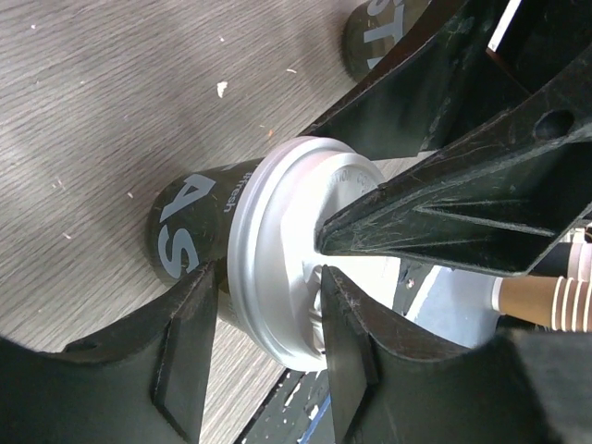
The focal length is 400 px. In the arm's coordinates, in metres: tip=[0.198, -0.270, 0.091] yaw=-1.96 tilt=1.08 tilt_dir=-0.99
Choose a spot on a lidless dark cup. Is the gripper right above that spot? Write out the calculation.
Lidless dark cup: pixel (381, 20)
Spot straight below the gripper: (167, 255)
Gap right in the picture ≈ 0.149 m
Gap up in the picture ≈ 0.152 m
Picture right, in the arm's axes = (cos(yaw), sin(yaw)) = (cos(-1.96), sin(-1.96)) = (-0.379, -0.925)
Picture up, in the arm's axes = (-sin(yaw), cos(yaw)) = (0.925, -0.379)
Move = gap right × picture right + gap up × picture up = 0.149 × (-0.379, -0.925) + 0.152 × (0.925, -0.379) = (0.084, -0.195) m
New position = tip + move = (0.198, -0.270) + (0.084, -0.195) = (0.282, -0.465) m
Distance to move = √(0.084² + (-0.195)²) = 0.212 m
Lined up (within 0.02 m)? 0.212 ≥ 0.02, so no
